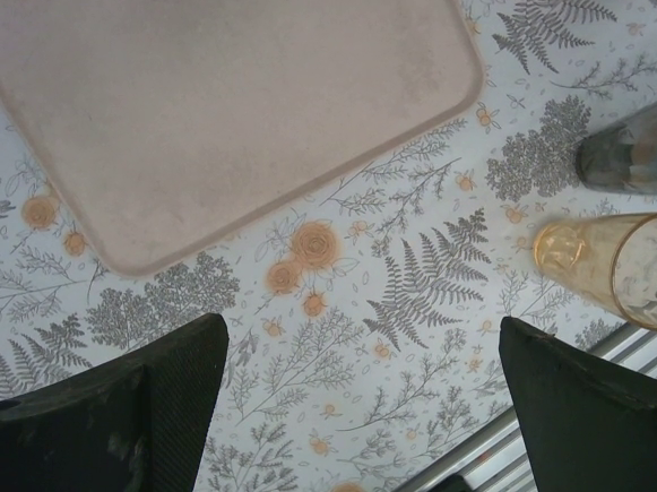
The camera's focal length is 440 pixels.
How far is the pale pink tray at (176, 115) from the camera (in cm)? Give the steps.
True size ≈ 33.7 cm
Opposite edges: (25, 136), (414, 136)
Apparent size = 414 − 25 = 389 px
Depth = focal length × true size / apparent size = 440 × 33.7 / 389 = 38.1 cm
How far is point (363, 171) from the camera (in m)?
0.41
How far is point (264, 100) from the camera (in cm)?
38.8
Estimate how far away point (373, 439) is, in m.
0.45
